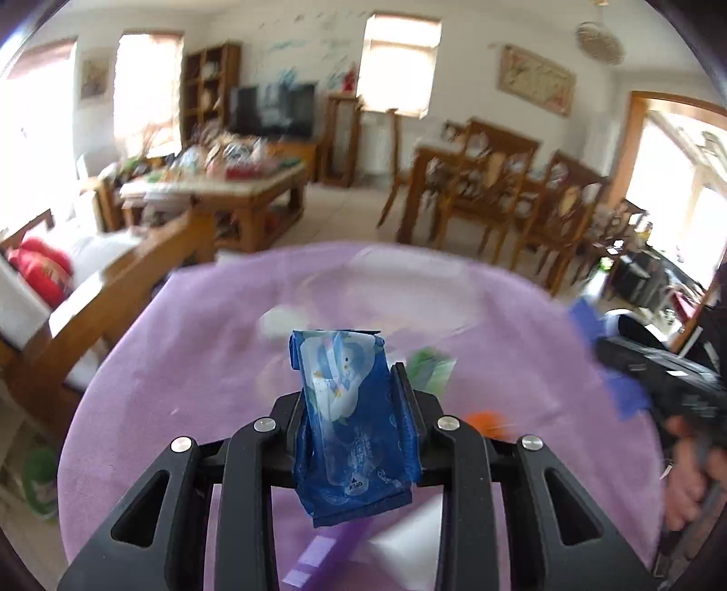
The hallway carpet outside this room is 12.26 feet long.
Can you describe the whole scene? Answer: A bright room with white walls and sunlit windows has wooden furniture, including tables, chairs and a shelf. In the foreground, a black gripper is over a rounded table with a purple covering and several blurry items on it. Part of another black device and a hand can be seen at the right edge.
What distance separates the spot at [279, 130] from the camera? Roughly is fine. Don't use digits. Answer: two thousand eight hundred eighty-seven millimetres
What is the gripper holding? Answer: It is holding a blue packet with a white cartoon-like figure on it.
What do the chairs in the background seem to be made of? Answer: They seem to be made of brown wood.
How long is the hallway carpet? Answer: 12.26 feet
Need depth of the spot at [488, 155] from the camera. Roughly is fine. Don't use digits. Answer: one thousand two hundred eighty-six millimetres
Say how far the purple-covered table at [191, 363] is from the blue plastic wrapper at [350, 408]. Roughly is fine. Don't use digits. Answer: one hundred eighty-four millimetres
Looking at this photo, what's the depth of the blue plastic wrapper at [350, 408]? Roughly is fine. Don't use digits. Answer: ninety-five millimetres
